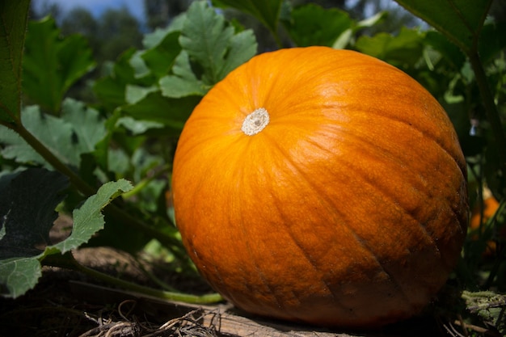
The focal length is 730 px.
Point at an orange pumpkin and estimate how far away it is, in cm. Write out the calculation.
Pixel: (322, 190)
Opposite edges: (184, 129), (458, 248)
Apparent span = √((458 − 184)² + (248 − 129)²) = 299 px
Actual span ≈ 33.8 cm
Depth = focal length × actual span ÷ apparent span = 730 × 33.8 ÷ 299 = 82.5 cm
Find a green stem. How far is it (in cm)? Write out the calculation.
Pixel: (128, 284)
Opposite edges: (44, 260), (220, 301)
Apparent span = √((220 − 44)² + (301 − 260)²) = 181 px
Actual span ≈ 23.2 cm
Depth = focal length × actual span ÷ apparent span = 730 × 23.2 ÷ 181 = 93.6 cm
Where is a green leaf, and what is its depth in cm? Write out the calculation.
Pixel: (52, 63)
Opposite edges: (48, 109), (53, 20)
Apparent span = √((53 − 48)² + (109 − 20)²) = 89 px
Actual span ≈ 16.0 cm
Depth = focal length × actual span ÷ apparent span = 730 × 16.0 ÷ 89 = 131.2 cm
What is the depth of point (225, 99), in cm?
92.3
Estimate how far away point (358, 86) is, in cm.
84.0
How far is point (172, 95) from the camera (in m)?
1.042
